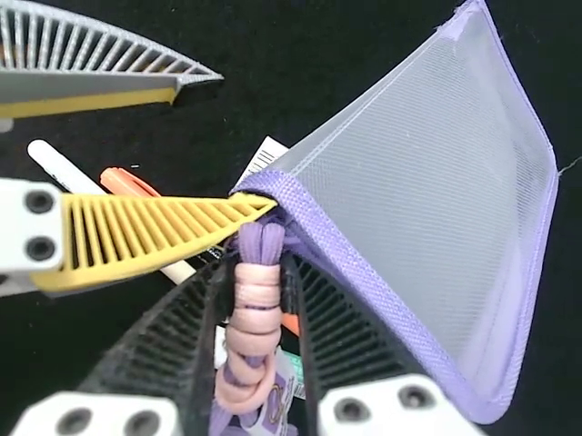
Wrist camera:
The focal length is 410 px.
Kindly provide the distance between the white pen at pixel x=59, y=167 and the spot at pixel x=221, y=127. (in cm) Approximately 9.6 centimetres.
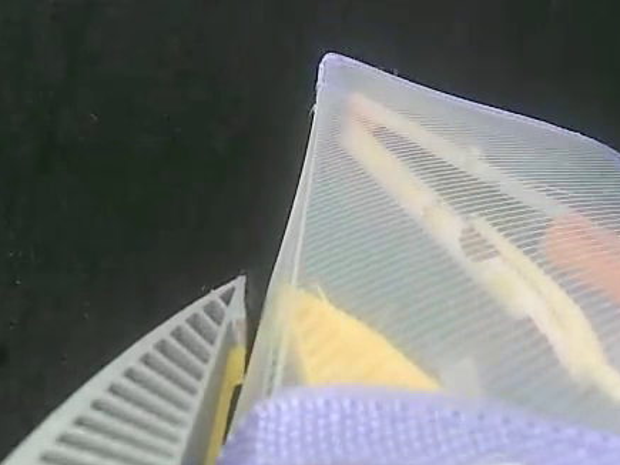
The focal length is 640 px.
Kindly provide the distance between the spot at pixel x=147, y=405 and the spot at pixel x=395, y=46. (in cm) Approximately 23.3 centimetres.
